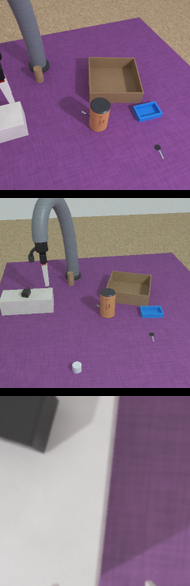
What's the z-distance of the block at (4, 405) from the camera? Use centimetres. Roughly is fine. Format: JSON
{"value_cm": 12}
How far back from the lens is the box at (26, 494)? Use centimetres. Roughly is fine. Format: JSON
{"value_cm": 14}
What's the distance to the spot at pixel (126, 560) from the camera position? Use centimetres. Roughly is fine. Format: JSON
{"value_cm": 21}
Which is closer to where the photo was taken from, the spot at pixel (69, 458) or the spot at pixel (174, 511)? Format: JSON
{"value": "spot at pixel (69, 458)"}
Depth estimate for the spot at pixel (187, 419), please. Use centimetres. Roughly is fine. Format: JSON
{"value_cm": 21}
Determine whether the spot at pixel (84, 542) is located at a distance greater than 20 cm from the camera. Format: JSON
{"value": false}
